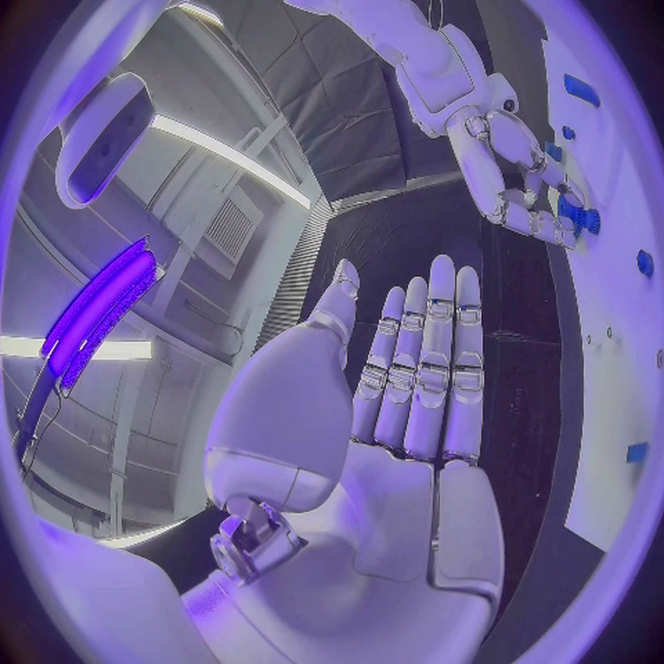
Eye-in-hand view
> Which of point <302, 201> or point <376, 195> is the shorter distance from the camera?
Point <376, 195>.
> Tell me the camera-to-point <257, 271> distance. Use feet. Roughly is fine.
7 feet.
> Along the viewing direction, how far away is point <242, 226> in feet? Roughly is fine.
7 feet.
